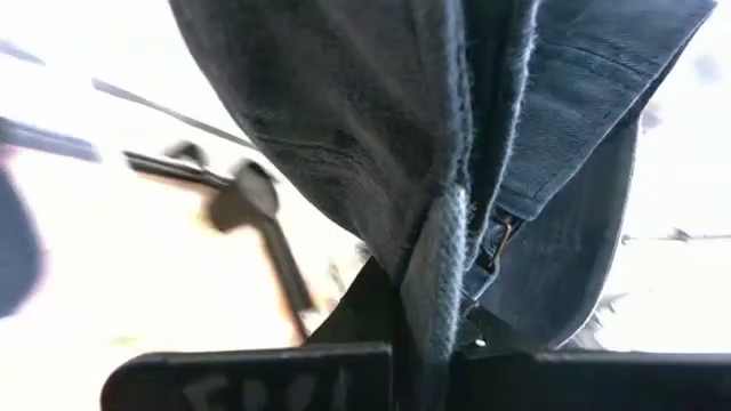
From the look of it, the denim cloth at (x=457, y=160) is 2.8 in from the camera.
The distance from the camera to the surface at (x=355, y=208) is 3.9 in.
The vector from the surface at (x=456, y=61) to the denim cloth at (x=457, y=160) has a length of 0.7 in.
In this photo, of the surface at (x=198, y=327) and the surface at (x=103, y=317), the more distant one is the surface at (x=198, y=327).
The vector from the surface at (x=126, y=155) to the surface at (x=335, y=321) has a length of 23.3 in.
The depth of the surface at (x=456, y=61) is 2.6 in.
The surface at (x=335, y=321) is at a depth of 2.6 in.
